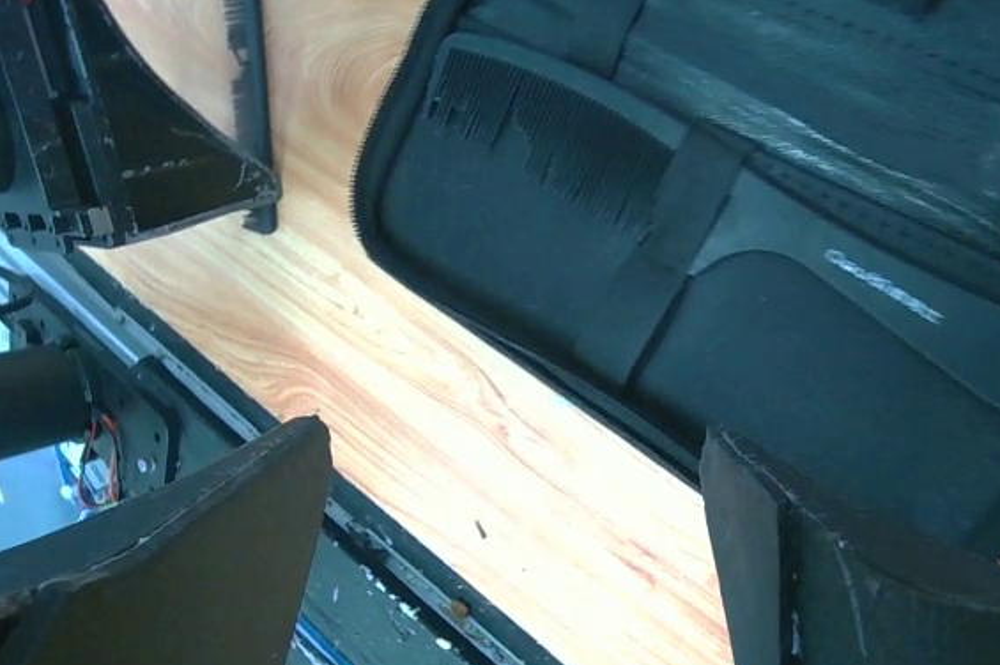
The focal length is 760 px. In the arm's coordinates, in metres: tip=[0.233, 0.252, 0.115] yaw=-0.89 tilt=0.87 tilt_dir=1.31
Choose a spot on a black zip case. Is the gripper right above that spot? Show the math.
Black zip case: at (508, 193)
Spot straight below the gripper: (691, 361)
Error right in the image ≈ -0.065 m
Error up in the image ≈ 0.047 m
Image right, in the arm's axes = (cos(yaw), sin(yaw)) = (cos(-0.89), sin(-0.89)) = (0.629, -0.777)
Image up, in the arm's axes = (-sin(yaw), cos(yaw)) = (0.777, 0.629)
Move = error right * image right + error up * image up = -0.065 * (0.629, -0.777) + 0.047 * (0.777, 0.629) = (-0.004, 0.080) m
Goal = tip + move = (0.233, 0.252) + (-0.004, 0.080) = (0.229, 0.332) m
Length of the move = sqrt((-0.004)^2 + 0.080^2) = 0.080 m
Lined up (within 0.02 m)? 0.080 >= 0.02, so no
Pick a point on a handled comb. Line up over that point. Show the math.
Handled comb: at (951, 328)
Spot straight below the gripper: (691, 361)
Error right in the image ≈ 0.064 m
Error up in the image ≈ 0.016 m
Image right, in the arm's axes = (cos(yaw), sin(yaw)) = (cos(-0.89), sin(-0.89)) = (0.629, -0.777)
Image up, in the arm's axes = (-sin(yaw), cos(yaw)) = (0.777, 0.629)
Move = error right * image right + error up * image up = 0.064 * (0.629, -0.777) + 0.016 * (0.777, 0.629) = (0.053, -0.040) m
Goal = tip + move = (0.233, 0.252) + (0.053, -0.040) = (0.286, 0.212) m
Length of the move = sqrt(0.053^2 + (-0.040)^2) = 0.066 m
Lined up to begin with (within 0.02 m)? 0.066 >= 0.02, so no
